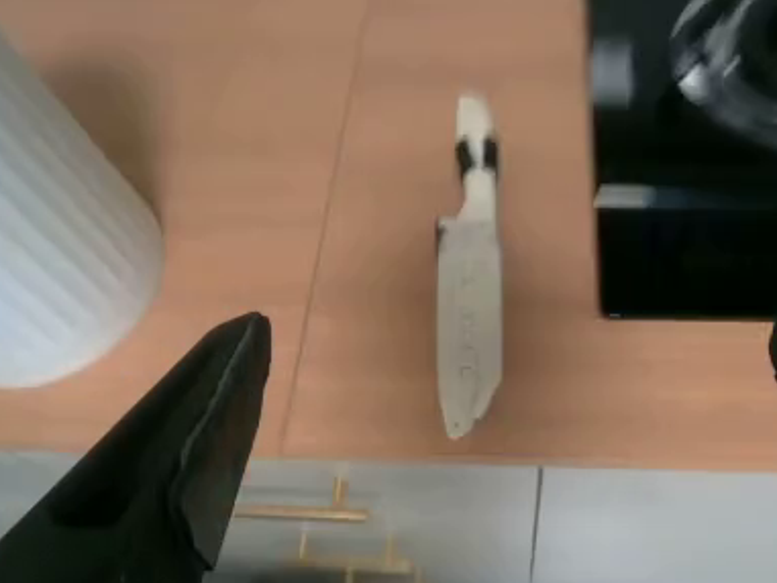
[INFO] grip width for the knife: 3.8 centimetres
